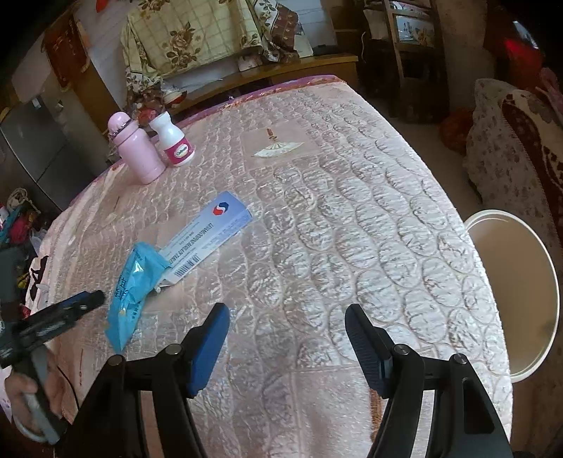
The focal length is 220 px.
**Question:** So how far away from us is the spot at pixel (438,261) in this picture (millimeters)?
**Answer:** 145 mm

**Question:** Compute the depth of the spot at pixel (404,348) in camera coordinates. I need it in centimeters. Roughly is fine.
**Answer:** 7 cm

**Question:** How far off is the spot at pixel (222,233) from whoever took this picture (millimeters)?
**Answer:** 205 mm

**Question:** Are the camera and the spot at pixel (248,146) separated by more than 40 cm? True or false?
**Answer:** False

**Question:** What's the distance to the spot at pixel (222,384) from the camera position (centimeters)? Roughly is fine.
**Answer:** 14 cm

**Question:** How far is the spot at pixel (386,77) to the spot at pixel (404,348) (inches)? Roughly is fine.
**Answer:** 57 in

